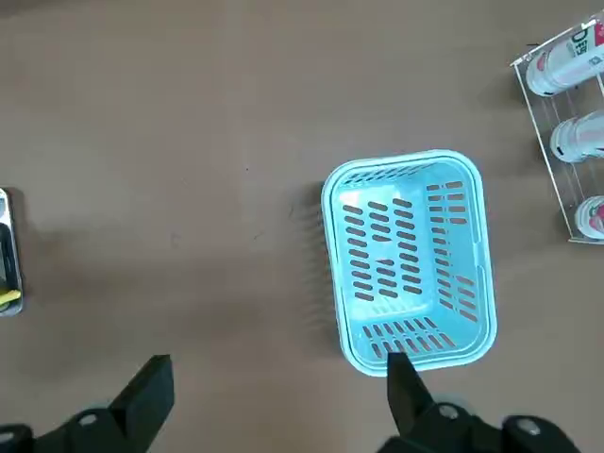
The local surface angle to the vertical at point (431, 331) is 6 deg.
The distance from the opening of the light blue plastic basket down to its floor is 148 millimeters.
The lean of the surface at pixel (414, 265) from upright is 87 deg.
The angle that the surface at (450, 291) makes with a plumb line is 6 deg.
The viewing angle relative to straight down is 3 deg.
